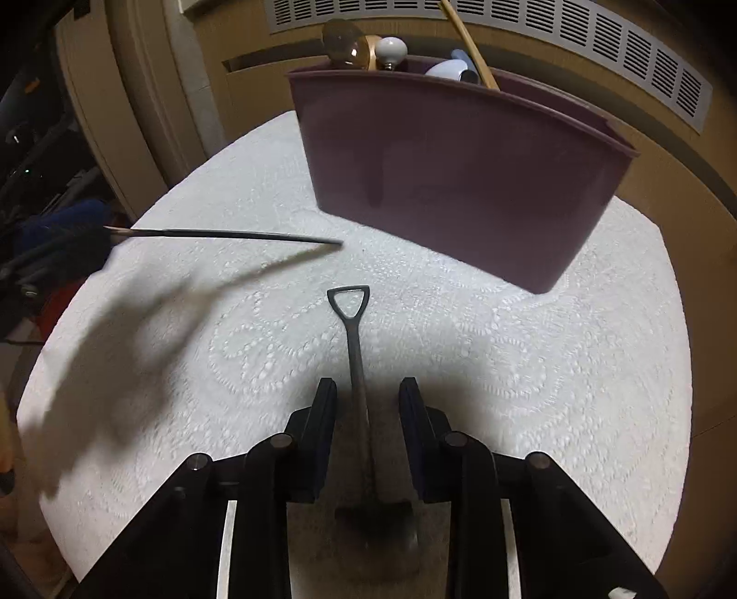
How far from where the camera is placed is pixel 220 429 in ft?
0.384

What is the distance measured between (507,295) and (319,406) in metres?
0.120

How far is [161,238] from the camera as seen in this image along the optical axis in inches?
7.91

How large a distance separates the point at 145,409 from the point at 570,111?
0.310 meters

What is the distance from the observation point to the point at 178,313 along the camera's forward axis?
15.6cm

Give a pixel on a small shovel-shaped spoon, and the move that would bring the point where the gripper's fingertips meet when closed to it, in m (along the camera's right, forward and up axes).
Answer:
[354,341], offset (-0.007, 0.010, 0.023)

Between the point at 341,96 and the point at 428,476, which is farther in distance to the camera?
the point at 341,96

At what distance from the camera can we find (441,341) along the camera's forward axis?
13.7 cm

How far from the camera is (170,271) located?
17.7cm

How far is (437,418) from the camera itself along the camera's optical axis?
0.092 m

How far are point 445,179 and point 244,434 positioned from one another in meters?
0.156

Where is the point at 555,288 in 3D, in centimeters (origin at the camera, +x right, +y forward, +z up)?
(12.0, 15.1, 1.6)

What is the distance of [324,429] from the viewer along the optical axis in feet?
0.288

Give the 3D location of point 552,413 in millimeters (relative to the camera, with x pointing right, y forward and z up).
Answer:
(92, 112, -49)

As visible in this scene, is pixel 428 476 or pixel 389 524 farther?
pixel 389 524

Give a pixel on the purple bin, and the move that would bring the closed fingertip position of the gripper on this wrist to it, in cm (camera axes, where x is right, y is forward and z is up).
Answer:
(460,175), offset (4.3, -1.1, 10.2)

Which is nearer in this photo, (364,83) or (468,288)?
(364,83)

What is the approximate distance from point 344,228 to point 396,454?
5.57 inches

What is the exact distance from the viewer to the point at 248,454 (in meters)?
0.068

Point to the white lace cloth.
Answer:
(529, 368)
